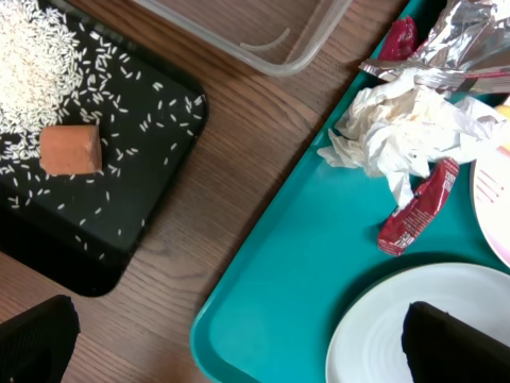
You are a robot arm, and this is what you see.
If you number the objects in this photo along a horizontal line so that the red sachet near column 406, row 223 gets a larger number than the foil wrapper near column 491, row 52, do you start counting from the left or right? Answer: Right
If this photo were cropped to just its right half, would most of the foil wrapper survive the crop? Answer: Yes
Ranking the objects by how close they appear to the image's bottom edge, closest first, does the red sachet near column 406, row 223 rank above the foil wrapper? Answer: Yes
